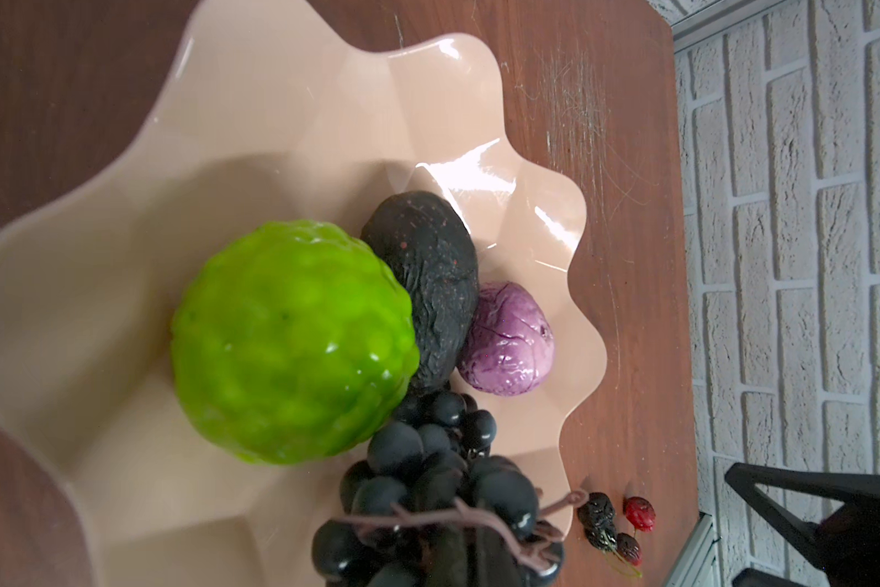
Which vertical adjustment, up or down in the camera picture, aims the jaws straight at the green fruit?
Up
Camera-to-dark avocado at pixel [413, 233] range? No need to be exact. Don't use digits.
Six inches
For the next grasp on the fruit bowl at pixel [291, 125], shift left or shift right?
Left
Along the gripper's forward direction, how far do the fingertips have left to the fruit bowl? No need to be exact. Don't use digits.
Four inches
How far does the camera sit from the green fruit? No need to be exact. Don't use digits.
Four inches
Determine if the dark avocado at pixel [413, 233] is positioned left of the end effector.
Yes
